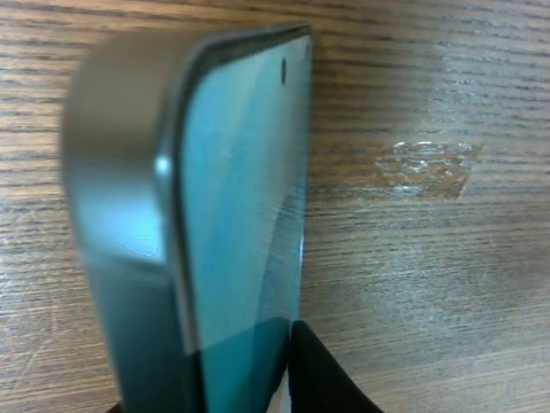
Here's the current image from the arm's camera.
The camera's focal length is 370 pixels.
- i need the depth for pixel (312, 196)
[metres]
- ~0.101 m
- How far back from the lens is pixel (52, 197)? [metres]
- ~0.080 m
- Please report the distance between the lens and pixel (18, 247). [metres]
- ~0.082 m
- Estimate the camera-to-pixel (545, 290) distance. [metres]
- ~0.153 m
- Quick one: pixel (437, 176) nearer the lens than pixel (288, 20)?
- No
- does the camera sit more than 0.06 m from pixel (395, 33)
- Yes
